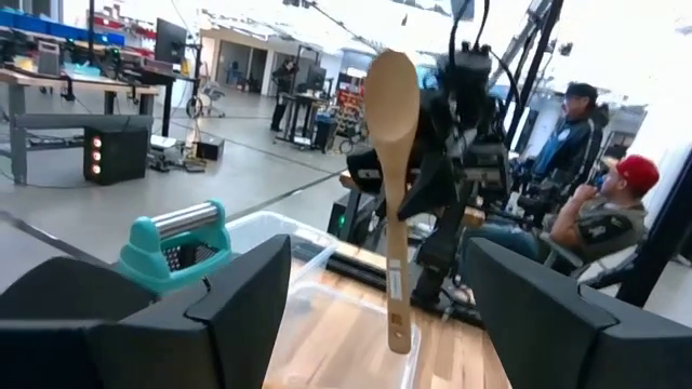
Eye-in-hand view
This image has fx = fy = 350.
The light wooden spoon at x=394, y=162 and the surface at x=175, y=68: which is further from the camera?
That would be the surface at x=175, y=68.
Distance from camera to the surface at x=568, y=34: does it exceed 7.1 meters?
no
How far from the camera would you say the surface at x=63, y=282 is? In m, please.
Maybe 0.28 meters.
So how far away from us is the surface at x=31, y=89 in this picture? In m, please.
That's 2.81 meters.
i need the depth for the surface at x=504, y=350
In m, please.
The surface at x=504, y=350 sits about 0.08 meters away.
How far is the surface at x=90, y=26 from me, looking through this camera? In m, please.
That's 3.20 meters.
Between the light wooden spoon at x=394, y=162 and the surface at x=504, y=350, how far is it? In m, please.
Approximately 0.27 meters.
